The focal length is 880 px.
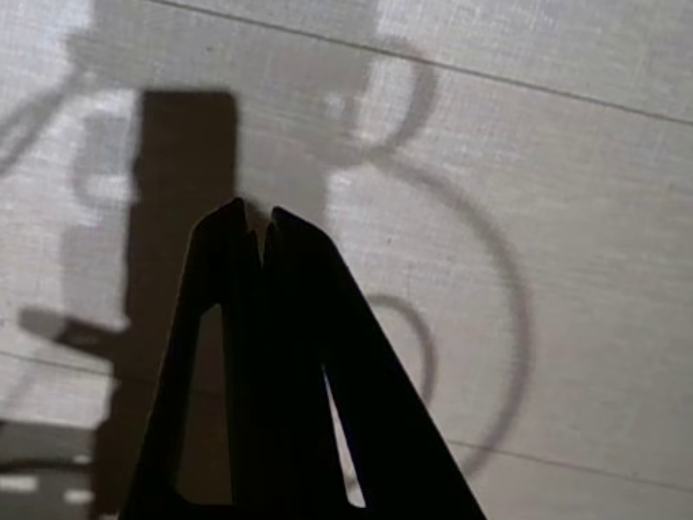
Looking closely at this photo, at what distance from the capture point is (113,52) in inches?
15.65

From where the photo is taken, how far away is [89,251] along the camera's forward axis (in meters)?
0.43

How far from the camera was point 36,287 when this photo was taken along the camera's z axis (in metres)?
0.43

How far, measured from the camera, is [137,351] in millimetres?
457

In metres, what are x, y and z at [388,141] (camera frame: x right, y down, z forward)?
(0.018, -0.057, 0.434)

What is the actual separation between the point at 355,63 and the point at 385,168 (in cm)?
5.4

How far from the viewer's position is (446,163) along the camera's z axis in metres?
0.44

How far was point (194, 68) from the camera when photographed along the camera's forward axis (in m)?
0.41

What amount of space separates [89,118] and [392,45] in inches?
5.75

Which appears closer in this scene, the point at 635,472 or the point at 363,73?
the point at 363,73

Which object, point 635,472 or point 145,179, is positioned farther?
point 635,472

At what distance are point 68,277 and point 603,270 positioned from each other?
0.27 m

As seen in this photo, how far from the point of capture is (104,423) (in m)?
0.47

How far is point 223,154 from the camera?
42.4 cm

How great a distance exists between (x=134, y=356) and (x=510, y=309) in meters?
0.20

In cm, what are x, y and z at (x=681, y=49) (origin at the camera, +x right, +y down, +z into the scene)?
(15.2, -9.7, 44.0)

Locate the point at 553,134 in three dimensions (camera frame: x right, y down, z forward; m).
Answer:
(0.096, -0.060, 0.446)

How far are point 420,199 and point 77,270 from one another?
17.7cm

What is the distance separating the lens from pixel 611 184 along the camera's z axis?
1.511 feet

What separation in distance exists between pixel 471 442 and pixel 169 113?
0.25 metres
